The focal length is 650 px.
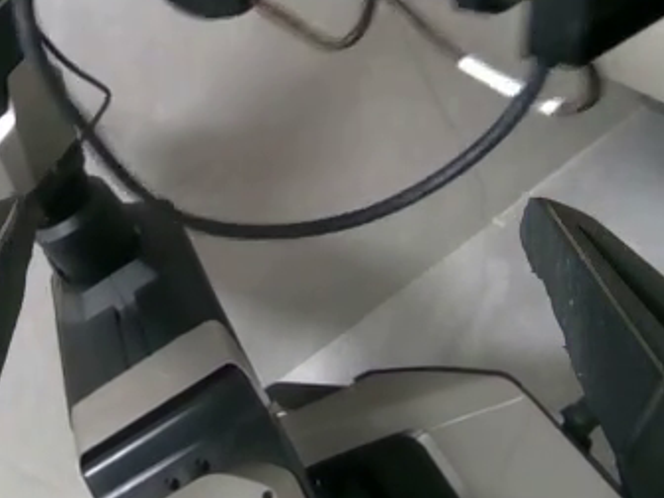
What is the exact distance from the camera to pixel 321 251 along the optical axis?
0.934m

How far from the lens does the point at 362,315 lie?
1.030m

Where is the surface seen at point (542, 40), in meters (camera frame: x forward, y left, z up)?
(0.194, -0.060, 0.060)

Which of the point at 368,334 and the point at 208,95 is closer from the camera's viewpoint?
the point at 208,95

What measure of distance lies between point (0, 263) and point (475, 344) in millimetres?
849

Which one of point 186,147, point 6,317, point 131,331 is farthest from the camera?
point 186,147

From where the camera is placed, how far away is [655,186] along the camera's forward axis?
894 millimetres

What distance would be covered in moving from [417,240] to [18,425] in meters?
0.628

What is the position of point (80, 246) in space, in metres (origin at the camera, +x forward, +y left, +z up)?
(0.560, 0.227, 0.003)

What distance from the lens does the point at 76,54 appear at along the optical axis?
65.3 cm

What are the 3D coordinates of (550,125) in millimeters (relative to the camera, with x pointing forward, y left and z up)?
(951, -300, 174)

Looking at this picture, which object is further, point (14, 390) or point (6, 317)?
point (14, 390)

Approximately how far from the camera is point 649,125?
3.109 feet

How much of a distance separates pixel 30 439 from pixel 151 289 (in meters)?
0.462

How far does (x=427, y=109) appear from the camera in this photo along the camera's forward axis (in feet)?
2.795

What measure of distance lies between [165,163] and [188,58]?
0.439 ft

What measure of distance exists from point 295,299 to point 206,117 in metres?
0.332

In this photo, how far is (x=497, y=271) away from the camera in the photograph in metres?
0.944

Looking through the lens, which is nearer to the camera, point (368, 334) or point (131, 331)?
point (131, 331)

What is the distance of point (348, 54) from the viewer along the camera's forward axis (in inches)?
30.38

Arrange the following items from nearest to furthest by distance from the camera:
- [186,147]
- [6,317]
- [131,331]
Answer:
[6,317] → [131,331] → [186,147]

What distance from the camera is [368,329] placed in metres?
1.011

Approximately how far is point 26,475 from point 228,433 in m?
0.619
